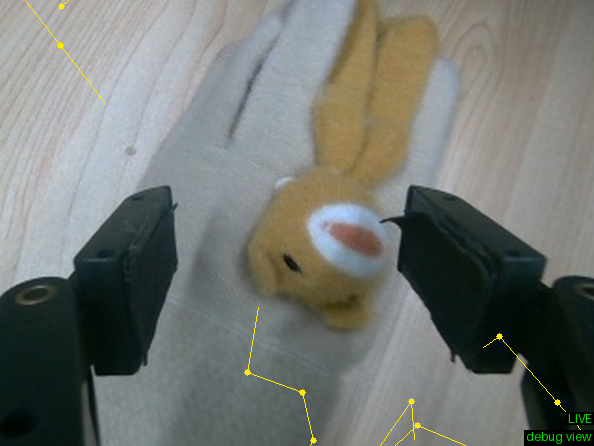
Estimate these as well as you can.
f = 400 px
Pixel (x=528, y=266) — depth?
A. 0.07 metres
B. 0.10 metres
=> A.
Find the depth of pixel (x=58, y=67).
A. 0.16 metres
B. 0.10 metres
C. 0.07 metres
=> A.
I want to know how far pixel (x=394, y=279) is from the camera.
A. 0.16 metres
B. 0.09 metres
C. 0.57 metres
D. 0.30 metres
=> A.
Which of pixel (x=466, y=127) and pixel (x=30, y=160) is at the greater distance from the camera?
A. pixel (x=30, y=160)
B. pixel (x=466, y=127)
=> B.
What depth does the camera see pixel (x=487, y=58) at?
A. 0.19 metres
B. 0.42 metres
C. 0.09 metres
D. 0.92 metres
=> A.
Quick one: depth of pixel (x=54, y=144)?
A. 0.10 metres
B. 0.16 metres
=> B.
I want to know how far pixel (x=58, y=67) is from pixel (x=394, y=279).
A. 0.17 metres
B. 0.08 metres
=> A.
